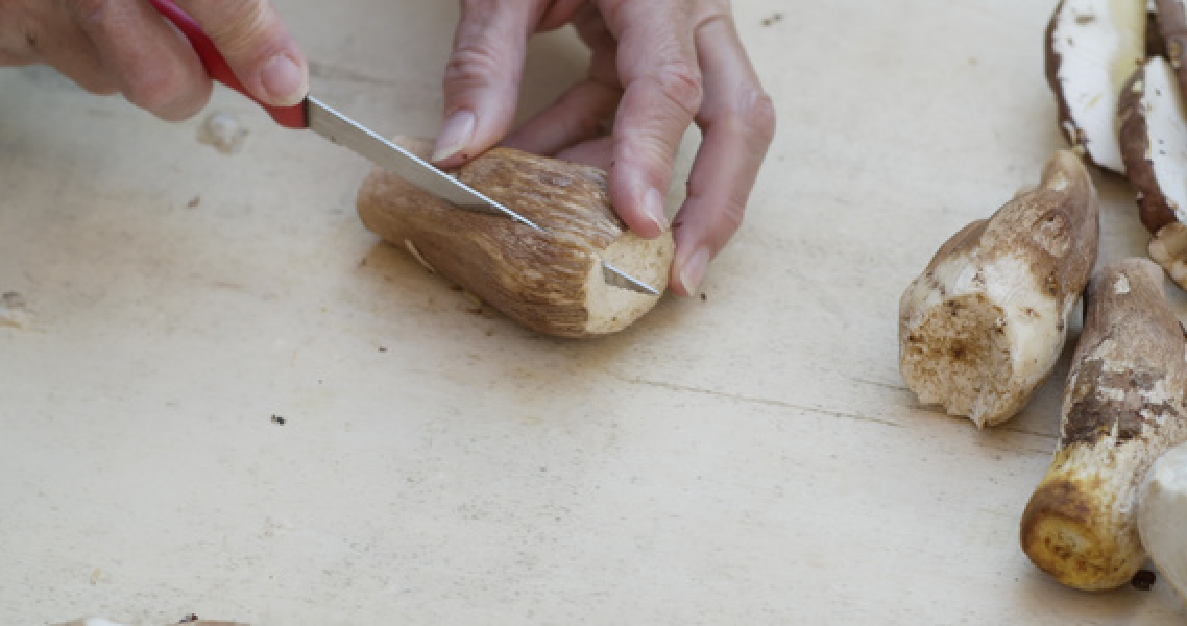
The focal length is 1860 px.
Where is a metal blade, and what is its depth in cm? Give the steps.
Pixel: (426, 176)
Endpoints: (305, 109), (656, 293)
Apparent size = sqrt((656 - 305)^2 + (293 - 109)^2) = 396 px
Physical size: about 9.6 cm
Distance from the camera = focal length * physical size / apparent size = 1860 * 9.6 / 396 = 45.1 cm
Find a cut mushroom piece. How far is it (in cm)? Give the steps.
Pixel: (524, 253)
Endpoints: (361, 186), (662, 286)
Apparent size = sqrt((662 - 361)^2 + (286 - 186)^2) = 317 px
Physical size: about 7.6 cm
Distance from the camera = focal length * physical size / apparent size = 1860 * 7.6 / 317 = 44.6 cm
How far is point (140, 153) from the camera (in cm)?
50.9
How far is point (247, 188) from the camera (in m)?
0.500
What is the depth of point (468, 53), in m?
0.468
